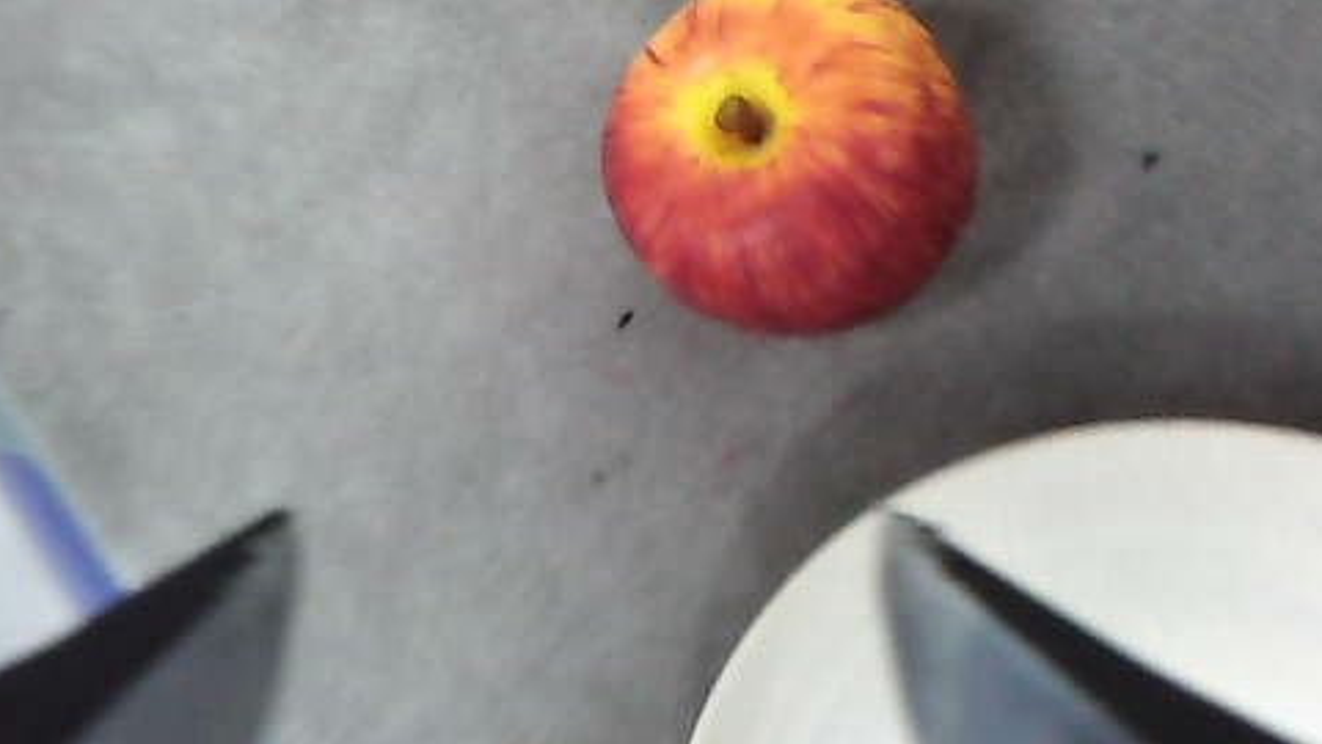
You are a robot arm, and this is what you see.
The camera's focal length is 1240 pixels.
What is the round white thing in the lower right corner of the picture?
It looks like a white plate or shallow dish, only partly in view.

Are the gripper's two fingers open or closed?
The gripper's fingers are open, with a wide gap between them.

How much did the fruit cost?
I can't tell its price from the photo.

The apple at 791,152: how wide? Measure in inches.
2.7

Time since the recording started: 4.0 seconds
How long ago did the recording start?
4.0 seconds ago.

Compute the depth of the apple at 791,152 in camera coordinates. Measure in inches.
8.7

